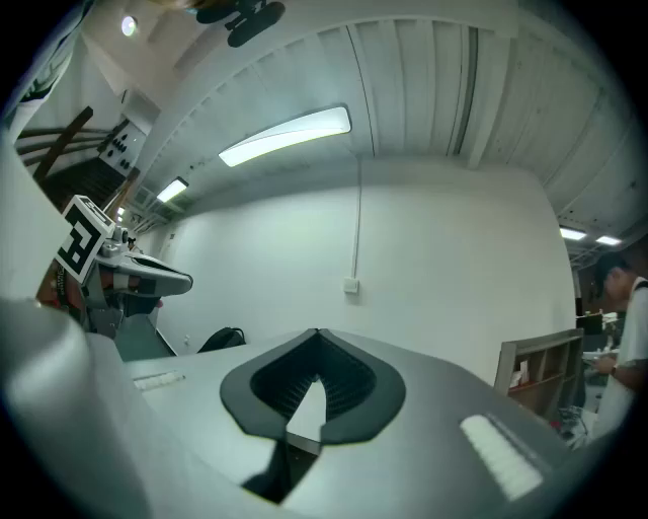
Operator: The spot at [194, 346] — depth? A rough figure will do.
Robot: 1.2 metres
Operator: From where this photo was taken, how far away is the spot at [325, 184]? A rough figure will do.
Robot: 1.3 metres
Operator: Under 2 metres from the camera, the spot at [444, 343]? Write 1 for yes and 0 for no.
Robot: 1
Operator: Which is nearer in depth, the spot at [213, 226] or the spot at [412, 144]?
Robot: the spot at [412, 144]
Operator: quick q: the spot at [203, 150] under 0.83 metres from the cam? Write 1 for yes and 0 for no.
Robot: 0
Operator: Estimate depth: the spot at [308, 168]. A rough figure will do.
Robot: 1.5 metres
